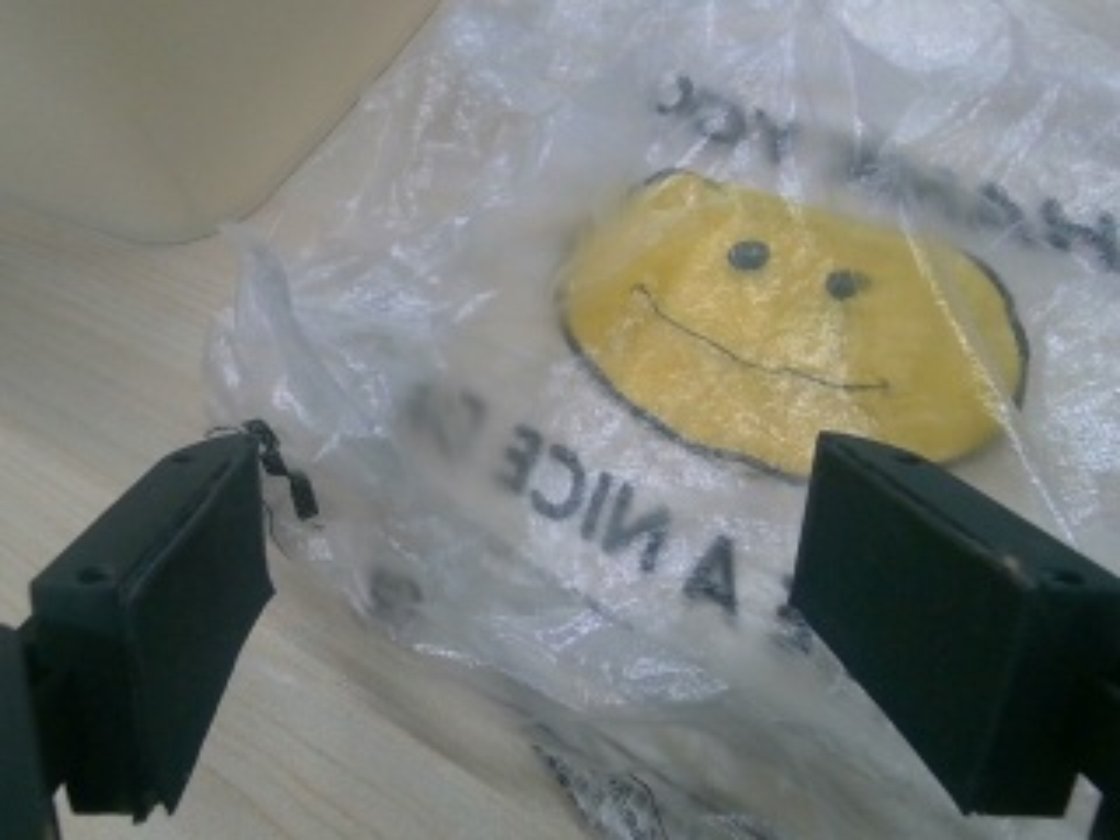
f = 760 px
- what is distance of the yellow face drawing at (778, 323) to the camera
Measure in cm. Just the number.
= 15.1
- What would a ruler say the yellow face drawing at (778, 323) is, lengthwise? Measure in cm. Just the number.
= 8.7
